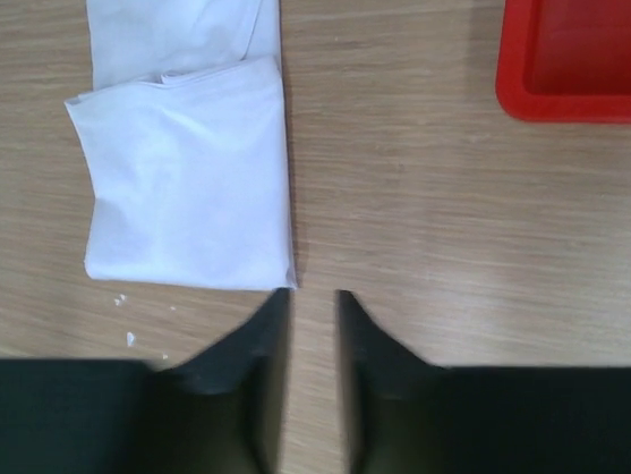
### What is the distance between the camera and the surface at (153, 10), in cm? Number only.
39.8

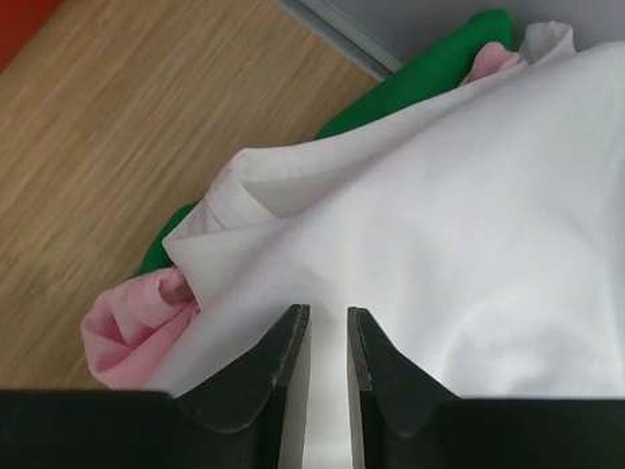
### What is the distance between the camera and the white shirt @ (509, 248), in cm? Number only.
18.8

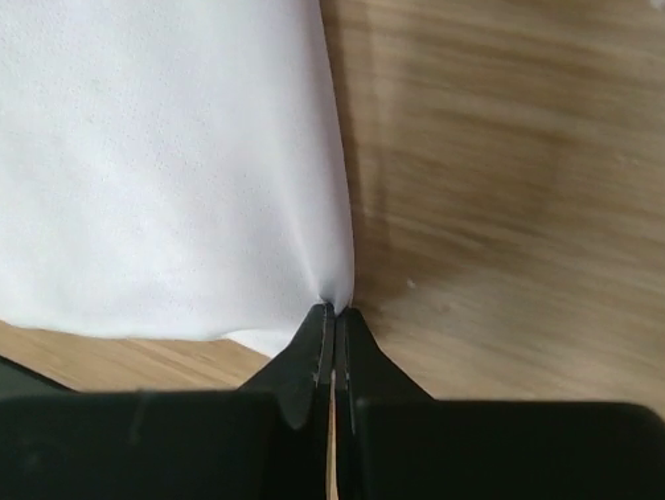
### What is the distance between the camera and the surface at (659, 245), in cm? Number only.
10.7

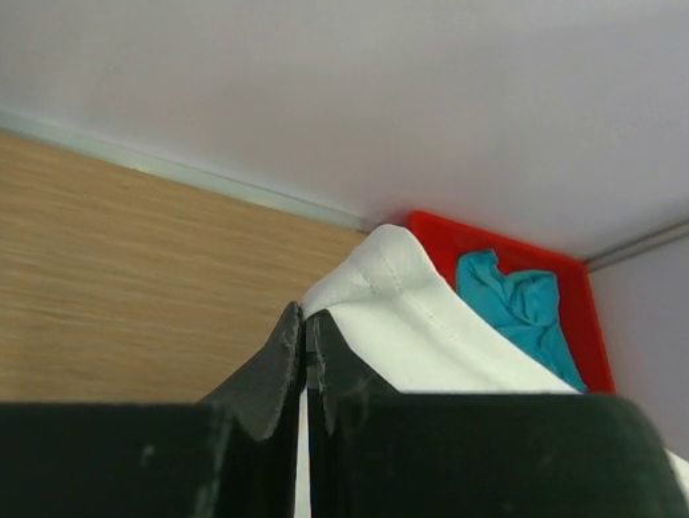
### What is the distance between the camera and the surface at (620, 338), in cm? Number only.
97.3

